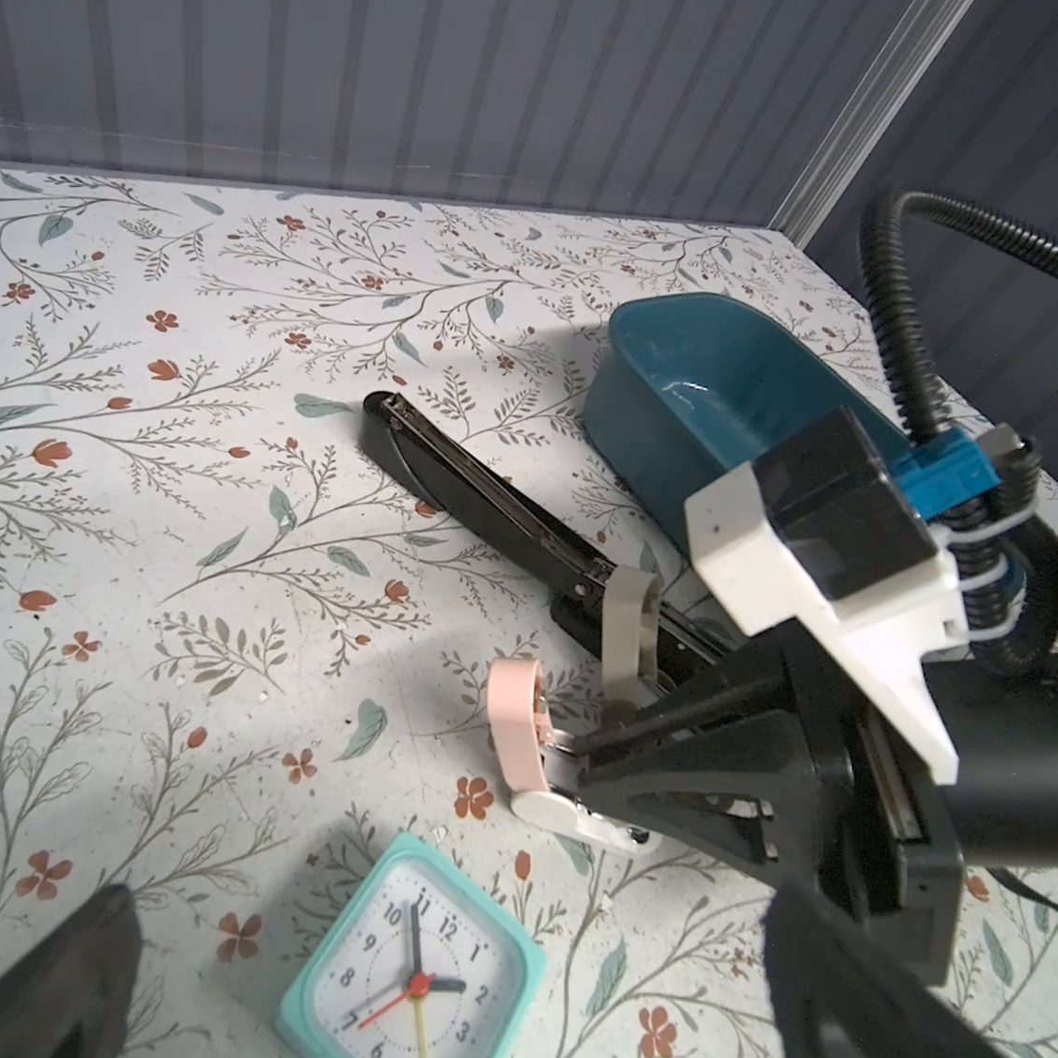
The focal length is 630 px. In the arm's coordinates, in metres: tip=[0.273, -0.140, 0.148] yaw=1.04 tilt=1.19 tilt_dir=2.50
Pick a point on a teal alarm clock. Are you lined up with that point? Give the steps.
Teal alarm clock: at (408, 999)
Going straight down, the gripper lands at: (340, 1025)
Gap right in the image ~ 0.019 m
Gap up in the image ~ 0.007 m
Image right, in the arm's axes = (cos(yaw), sin(yaw)) = (cos(1.04), sin(1.04)) = (0.506, 0.862)
Image up, in the arm's axes = (-sin(yaw), cos(yaw)) = (-0.862, 0.506)
Move = gap right * image right + gap up * image up = 0.019 * (0.506, 0.862) + 0.007 * (-0.862, 0.506) = (0.004, 0.020) m
Target = tip + move = (0.273, -0.140) + (0.004, 0.020) = (0.277, -0.120) m
Length of the move = sqrt(0.004**2 + 0.020**2) = 0.02040 m
Lined up (within 0.02 m)? 0.02040 >= 0.02, so no
